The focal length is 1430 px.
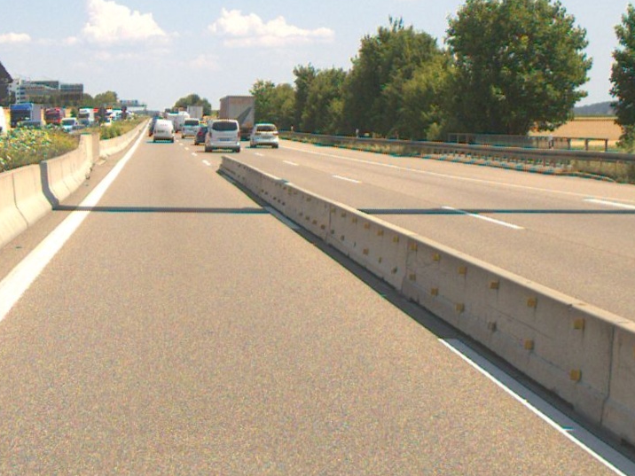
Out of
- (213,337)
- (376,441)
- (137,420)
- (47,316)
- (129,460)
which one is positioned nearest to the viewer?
(129,460)

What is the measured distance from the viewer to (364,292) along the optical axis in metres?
13.7

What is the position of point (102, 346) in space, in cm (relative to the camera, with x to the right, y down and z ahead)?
(-152, 73, 1013)

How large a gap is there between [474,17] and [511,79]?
3842mm

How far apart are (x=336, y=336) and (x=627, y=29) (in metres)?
63.6

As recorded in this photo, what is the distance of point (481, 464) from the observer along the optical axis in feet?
22.3

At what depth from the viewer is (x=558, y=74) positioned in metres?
75.6

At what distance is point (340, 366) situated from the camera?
31.2 ft

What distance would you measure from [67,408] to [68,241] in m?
11.3

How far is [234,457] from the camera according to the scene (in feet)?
22.1

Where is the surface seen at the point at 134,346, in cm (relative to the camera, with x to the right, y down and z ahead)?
(-128, 72, 1006)

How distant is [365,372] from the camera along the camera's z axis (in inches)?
365

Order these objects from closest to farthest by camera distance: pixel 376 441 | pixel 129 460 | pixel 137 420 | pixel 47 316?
pixel 129 460 < pixel 376 441 < pixel 137 420 < pixel 47 316

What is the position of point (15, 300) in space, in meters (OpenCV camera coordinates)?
(-2.64, 0.53, 12.45)

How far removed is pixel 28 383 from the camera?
8535mm

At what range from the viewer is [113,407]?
25.9 feet

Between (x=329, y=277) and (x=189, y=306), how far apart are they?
10.00ft

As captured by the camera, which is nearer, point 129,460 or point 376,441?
point 129,460

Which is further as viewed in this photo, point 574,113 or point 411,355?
point 574,113

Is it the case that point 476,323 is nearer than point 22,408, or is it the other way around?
point 22,408

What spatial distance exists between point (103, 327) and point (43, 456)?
14.1 ft

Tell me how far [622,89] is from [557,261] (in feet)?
184

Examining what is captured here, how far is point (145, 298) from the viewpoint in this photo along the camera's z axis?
42.2 feet
